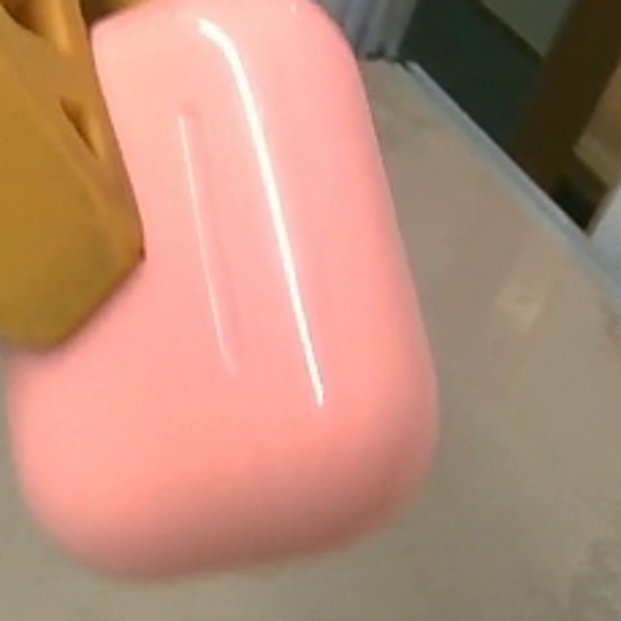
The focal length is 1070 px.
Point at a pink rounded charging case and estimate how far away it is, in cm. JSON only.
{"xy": [239, 416], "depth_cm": 9.6}
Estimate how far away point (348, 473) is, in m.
0.095
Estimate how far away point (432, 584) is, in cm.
47.8
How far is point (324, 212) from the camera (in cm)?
10.0
